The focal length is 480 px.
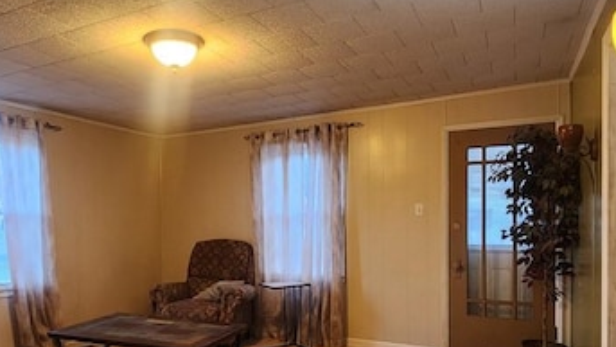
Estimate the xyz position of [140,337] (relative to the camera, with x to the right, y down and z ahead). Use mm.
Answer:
(-1137, 1112, 3044)

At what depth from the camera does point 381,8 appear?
261 cm

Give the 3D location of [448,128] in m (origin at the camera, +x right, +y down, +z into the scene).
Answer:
(1.25, -0.38, 4.48)

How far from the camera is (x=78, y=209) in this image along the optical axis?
4.66 meters

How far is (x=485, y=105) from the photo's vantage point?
4361 mm

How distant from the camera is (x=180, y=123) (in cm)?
528

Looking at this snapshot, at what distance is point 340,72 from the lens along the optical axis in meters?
3.67

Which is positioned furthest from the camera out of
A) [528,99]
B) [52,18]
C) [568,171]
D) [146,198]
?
[146,198]

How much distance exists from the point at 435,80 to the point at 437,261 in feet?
5.27

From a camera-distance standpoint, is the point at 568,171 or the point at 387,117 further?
the point at 387,117

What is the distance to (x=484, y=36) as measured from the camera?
3.09 metres

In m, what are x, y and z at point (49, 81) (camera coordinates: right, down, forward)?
(-1.97, -0.68, 3.60)

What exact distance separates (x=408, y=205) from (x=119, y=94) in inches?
109

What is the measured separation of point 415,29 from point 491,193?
1959 millimetres

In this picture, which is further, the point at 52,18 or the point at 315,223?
the point at 315,223

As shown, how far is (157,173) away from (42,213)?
1738mm

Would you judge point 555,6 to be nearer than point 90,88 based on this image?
Yes

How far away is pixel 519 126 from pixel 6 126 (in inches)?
172

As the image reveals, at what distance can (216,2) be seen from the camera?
246 centimetres

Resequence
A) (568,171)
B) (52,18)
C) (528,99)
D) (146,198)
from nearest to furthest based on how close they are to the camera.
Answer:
(52,18), (568,171), (528,99), (146,198)

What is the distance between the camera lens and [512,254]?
13.7 ft

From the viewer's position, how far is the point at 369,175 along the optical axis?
4756 millimetres

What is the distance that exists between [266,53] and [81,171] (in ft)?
8.78
